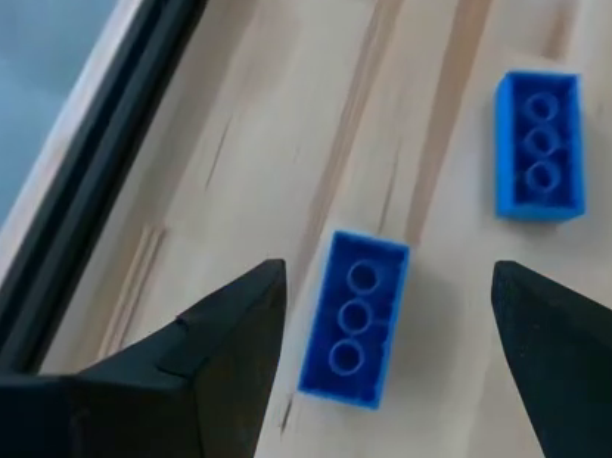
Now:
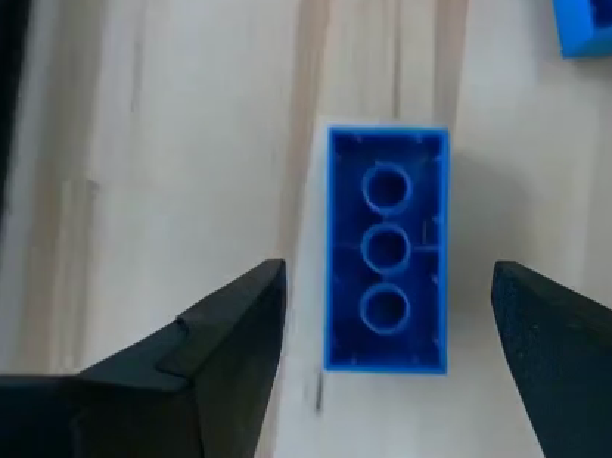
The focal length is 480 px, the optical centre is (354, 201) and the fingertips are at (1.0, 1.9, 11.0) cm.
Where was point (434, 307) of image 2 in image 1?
[378, 363]
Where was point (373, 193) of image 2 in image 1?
[354, 279]
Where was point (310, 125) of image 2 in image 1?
[321, 224]
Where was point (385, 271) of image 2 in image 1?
[351, 332]
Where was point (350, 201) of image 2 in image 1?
[337, 281]
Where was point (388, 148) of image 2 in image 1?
[370, 251]
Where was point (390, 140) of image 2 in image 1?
[372, 246]
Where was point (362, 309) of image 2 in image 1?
[330, 355]
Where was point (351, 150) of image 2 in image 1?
[345, 248]
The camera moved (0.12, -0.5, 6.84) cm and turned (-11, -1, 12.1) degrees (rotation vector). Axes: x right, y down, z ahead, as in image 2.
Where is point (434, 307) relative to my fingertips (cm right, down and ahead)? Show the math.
Match in image 1: (378, 363)
Lens distortion: small
Corrected for the turn = (378, 363) rotated by (11, 1, -12.1) degrees = (408, 257)
Shift in y = 257 - 307 = -50 px
Pixels from centre = 257 - 201 = 56 px
Depth = (focal length * move down - pixels from centre * move ahead) / shift = (480 * (-0.5) - 56 * 6.84) / (-50) = (-240 - 383.04) / (-50) = -623.04 / (-50) = 12.5 cm
Right of the camera = (x - centre x) * depth / focal length = (434 - 354) * 12.5 / 480 = 2.1 cm
Down from the camera = (y - centre y) * depth / focal length = (307 - 201) * 12.5 / 480 = 2.8 cm
From the fingertips = (right, down, depth) - fingertips = (2.1, 2.8, 12.5) - (1.0, 1.9, 11.0) = (1.1, 0.9, 1.5) cm
Is that point where the fingertips would close? maybe
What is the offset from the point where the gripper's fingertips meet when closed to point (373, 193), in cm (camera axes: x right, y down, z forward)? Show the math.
Match in image 1: (354, 279)
Lens distortion: small
Corrected for the turn = (354, 279) rotated by (11, 1, -12.1) degrees = (369, 184)
Shift in y = 184 - 193 = -9 px, too small to triangulate
Estimated depth: about 12.7 cm
Right of the camera = (x - centre x) * depth / focal length = (373 - 354) * 12.7 / 480 = 0.5 cm
Down from the camera = (y - centre y) * depth / focal length = (193 - 201) * 12.7 / 480 = -0.2 cm
From the fingertips = (right, down, depth) - fingertips = (0.5, -0.2, 12.7) - (1.0, 1.9, 11.0) = (-0.5, -2.1, 1.7) cm
Is that point where the fingertips would close? no
